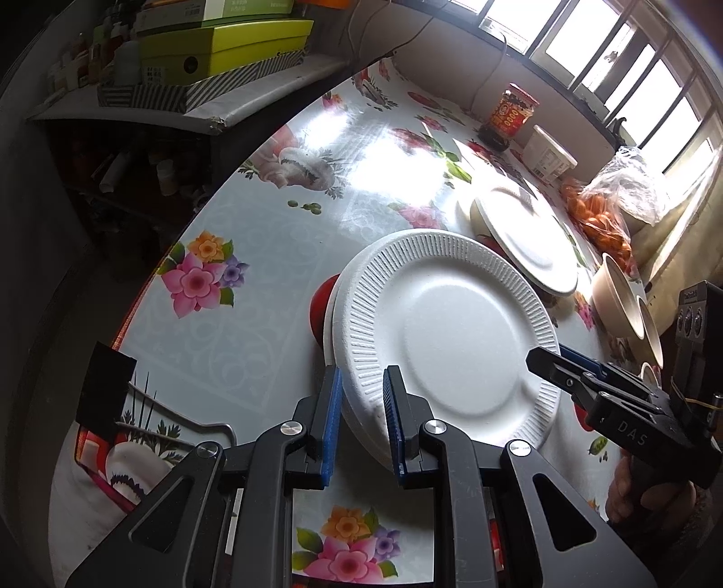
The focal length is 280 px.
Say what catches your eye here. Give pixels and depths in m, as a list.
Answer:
- floral oilcloth table [253, 253]: 0.163 m

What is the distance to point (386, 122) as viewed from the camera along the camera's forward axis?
31.1cm

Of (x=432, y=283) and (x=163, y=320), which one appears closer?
(x=163, y=320)

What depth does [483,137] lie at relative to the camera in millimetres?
418

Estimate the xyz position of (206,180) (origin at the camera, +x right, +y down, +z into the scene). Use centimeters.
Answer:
(-32.8, -26.5, 48.8)

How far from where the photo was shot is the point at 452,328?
6.84 inches

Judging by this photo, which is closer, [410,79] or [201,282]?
[201,282]

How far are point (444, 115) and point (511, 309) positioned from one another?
439 mm

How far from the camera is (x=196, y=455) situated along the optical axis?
0.199 feet

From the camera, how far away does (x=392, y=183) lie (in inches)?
9.51

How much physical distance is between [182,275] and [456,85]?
687 millimetres

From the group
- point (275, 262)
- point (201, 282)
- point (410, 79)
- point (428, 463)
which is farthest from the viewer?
point (410, 79)

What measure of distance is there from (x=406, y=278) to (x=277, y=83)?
0.378 m

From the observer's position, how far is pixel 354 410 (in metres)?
0.123

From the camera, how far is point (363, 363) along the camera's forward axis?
0.133 meters

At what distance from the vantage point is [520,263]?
0.737 ft

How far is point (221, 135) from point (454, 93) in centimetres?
53.7

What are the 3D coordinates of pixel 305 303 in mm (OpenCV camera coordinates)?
(-32, 0, 160)
